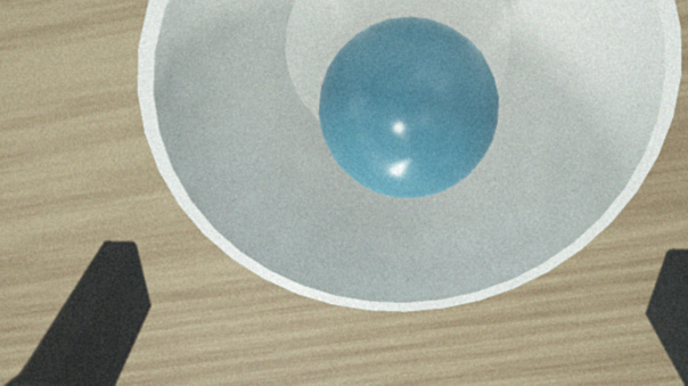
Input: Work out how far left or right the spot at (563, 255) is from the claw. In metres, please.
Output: Roughly 0.042 m to the right.
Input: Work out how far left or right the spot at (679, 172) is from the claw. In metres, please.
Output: Roughly 0.090 m to the right.
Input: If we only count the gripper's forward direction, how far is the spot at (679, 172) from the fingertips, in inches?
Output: That'd be 3.2 in.
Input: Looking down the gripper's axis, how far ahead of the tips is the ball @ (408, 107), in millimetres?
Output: Something like 34 mm.
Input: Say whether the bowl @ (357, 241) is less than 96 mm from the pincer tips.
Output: Yes
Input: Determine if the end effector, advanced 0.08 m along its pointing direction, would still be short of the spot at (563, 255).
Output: No
